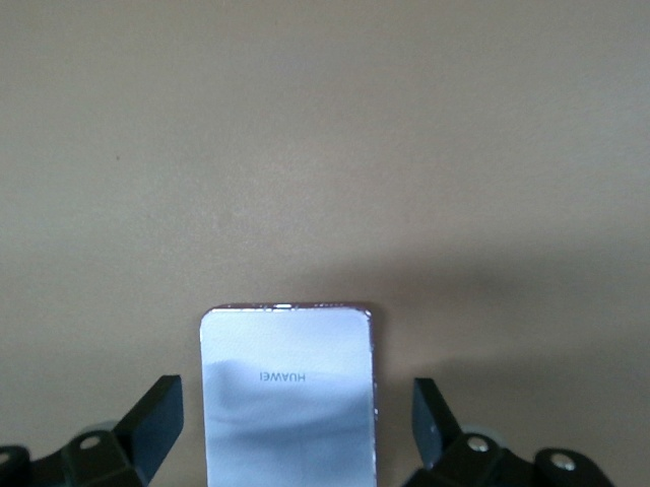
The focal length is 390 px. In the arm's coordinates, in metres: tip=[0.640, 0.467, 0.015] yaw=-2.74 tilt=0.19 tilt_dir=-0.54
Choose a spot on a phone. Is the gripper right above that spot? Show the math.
Phone: pixel (288, 392)
Where the gripper would land: (302, 385)
Offset right in the picture ~ -0.006 m
Offset up in the picture ~ -0.003 m
Picture right, in the arm's axes = (cos(yaw), sin(yaw)) = (cos(-2.74), sin(-2.74)) = (-0.920, -0.391)
Picture up, in the arm's axes = (-sin(yaw), cos(yaw)) = (0.391, -0.920)
Move = offset right * picture right + offset up * picture up = -0.006 * (-0.920, -0.391) + (-0.003) * (0.391, -0.920) = (0.004, 0.005) m
Goal = tip + move = (0.640, 0.467) + (0.004, 0.005) = (0.644, 0.472) m
Distance to move = sqrt(0.004**2 + 0.005**2) = 0.006 m
Lined up (within 0.02 m)? 0.006 < 0.02, so yes
